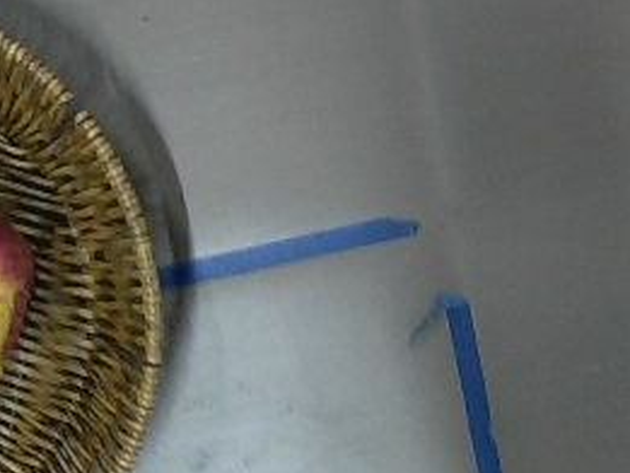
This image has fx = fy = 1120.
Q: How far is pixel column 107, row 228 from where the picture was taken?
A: The distance from the camera to pixel column 107, row 228 is 44.5 centimeters.
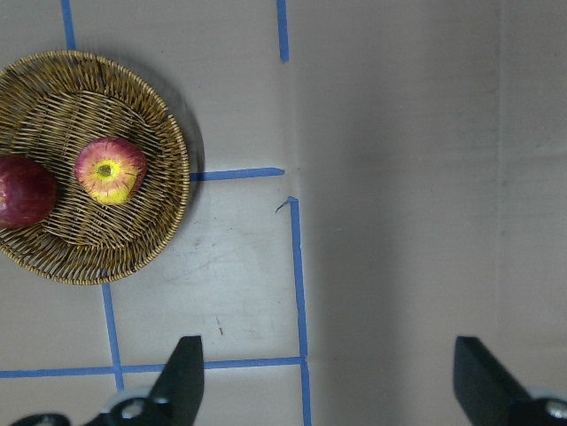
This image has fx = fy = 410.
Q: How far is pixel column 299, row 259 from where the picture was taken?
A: The distance from the camera to pixel column 299, row 259 is 49.7 centimeters.
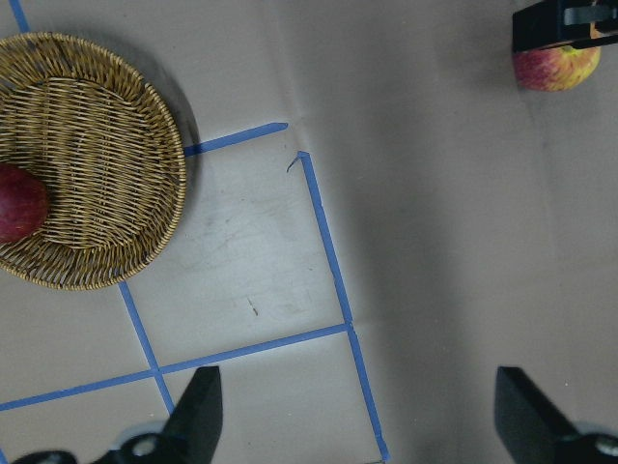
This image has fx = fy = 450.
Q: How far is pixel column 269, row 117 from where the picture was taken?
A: The distance from the camera to pixel column 269, row 117 is 46.6 centimeters.
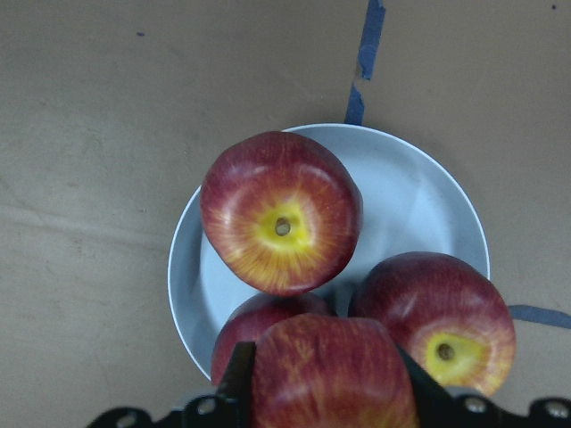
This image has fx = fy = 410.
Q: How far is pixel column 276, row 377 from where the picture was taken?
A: The distance from the camera to pixel column 276, row 377 is 11.9 centimeters.
